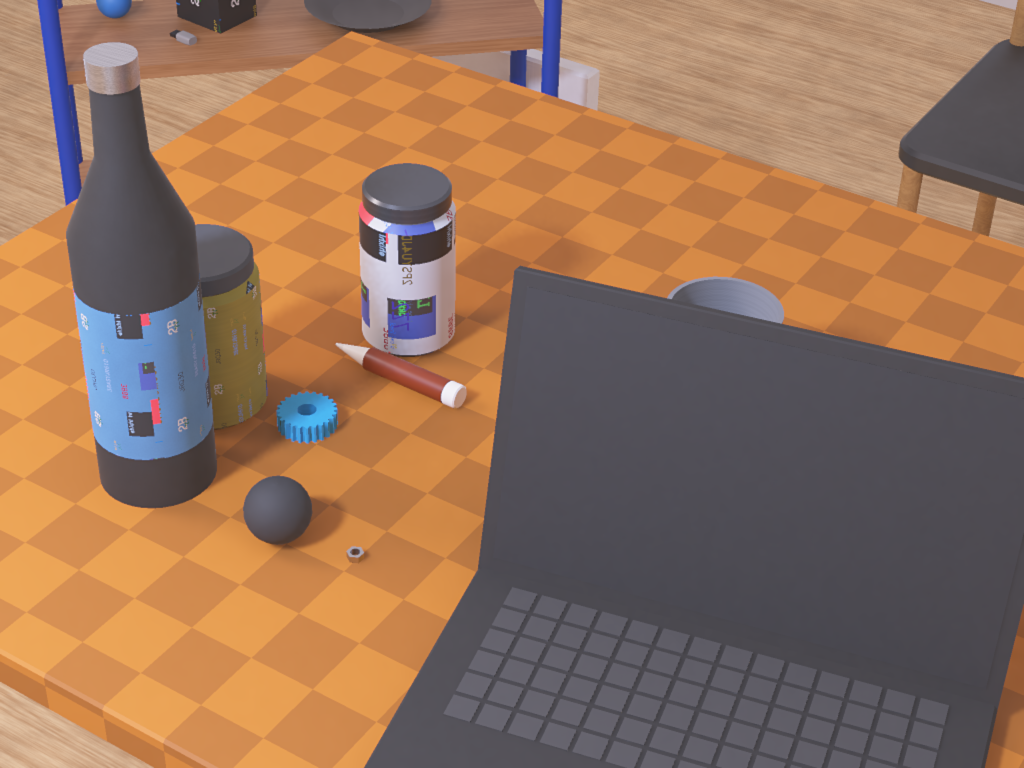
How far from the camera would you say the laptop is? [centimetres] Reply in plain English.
That's 108.7 cm.
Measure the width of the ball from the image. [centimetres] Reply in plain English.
Just about 4.2 cm.
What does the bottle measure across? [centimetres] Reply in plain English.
I'd estimate 7.4 cm.
